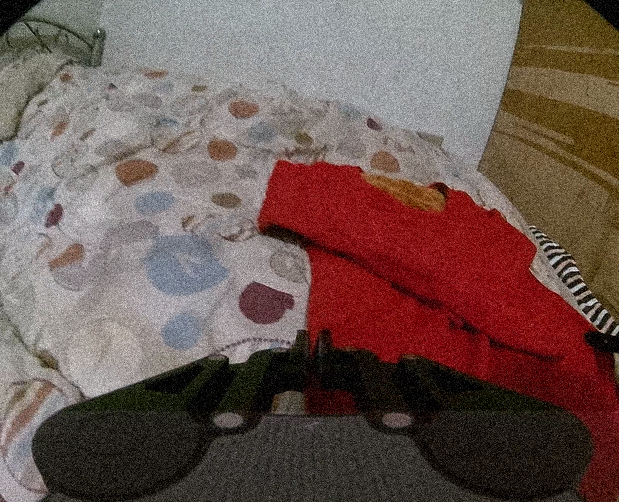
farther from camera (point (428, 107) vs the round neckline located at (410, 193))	Point (428, 107).
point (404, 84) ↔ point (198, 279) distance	145.3 cm.
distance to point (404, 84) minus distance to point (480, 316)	95.6 cm.
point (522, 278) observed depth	33.3 cm.
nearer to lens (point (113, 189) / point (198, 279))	Point (198, 279).
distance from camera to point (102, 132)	33.1 cm.
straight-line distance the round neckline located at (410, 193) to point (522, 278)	22.2 cm.
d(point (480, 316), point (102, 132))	56.4 cm.
